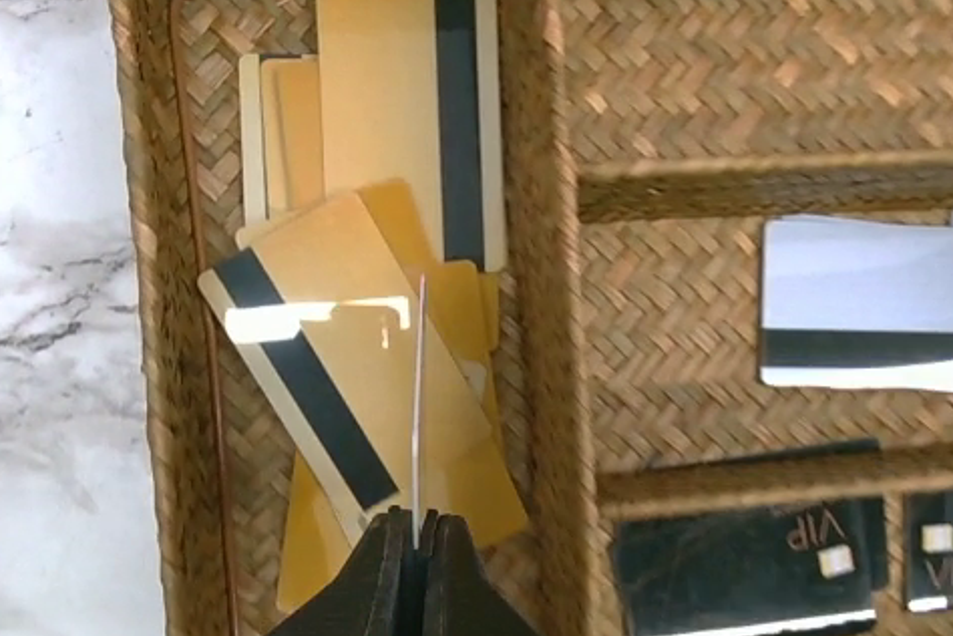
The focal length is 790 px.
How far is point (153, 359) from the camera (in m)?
0.181
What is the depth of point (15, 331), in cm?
23.5
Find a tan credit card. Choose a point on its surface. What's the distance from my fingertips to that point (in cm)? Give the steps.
Where the fingertips would meet: at (423, 534), depth ≈ 14.9 cm
Tan credit card: at (409, 73), depth ≈ 23.8 cm
Forward = object depth − fingertip depth = 23.8 − 14.9 = 8.9 cm
Right of the fingertips ≈ -0.8 cm
Down from the fingertips ≈ -12.8 cm
Distance = √(forward² + right² + down²) = √(8.9² + (-0.8)² + (-12.8)²) = 15.6 cm
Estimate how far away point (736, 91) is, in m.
0.258
